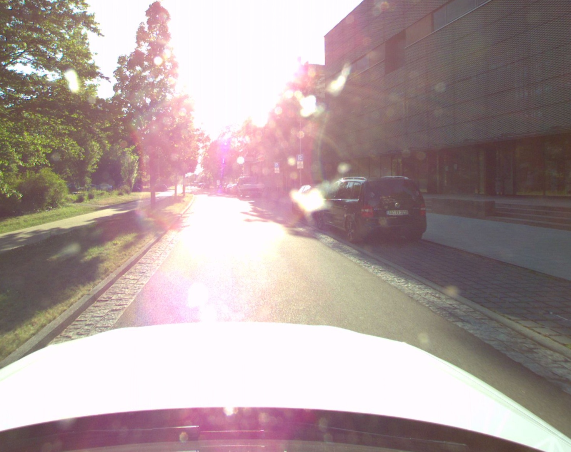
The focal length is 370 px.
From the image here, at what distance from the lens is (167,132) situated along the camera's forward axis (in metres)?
16.1

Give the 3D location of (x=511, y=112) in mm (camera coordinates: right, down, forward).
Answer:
(9948, -5156, 18442)

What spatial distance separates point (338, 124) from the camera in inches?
1323

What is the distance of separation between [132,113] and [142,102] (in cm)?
92

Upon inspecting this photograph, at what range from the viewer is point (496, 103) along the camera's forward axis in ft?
62.4

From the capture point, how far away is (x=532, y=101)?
17474 millimetres

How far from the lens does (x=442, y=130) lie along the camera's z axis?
73.2ft

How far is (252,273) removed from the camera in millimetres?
7017

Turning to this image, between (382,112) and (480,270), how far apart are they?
21.8 m

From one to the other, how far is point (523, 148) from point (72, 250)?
2250 centimetres

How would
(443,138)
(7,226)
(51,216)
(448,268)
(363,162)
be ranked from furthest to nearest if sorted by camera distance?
(363,162) → (443,138) → (51,216) → (7,226) → (448,268)

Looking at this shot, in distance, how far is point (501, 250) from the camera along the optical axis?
9.21 meters

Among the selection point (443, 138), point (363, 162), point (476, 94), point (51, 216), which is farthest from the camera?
point (363, 162)

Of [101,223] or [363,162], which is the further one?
[363,162]

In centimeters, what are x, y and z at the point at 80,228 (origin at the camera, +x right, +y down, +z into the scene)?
(-744, 14, 1247)

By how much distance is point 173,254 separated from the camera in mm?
8839

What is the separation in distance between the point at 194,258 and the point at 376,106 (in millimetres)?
23489

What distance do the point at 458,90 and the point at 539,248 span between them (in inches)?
565

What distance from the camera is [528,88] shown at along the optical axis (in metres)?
17.5

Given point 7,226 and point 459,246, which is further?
point 7,226

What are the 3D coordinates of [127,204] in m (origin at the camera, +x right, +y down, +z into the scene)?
(-11.57, -1.48, 25.56)

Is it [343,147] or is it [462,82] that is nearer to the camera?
[462,82]

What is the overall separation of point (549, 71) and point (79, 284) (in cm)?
1907
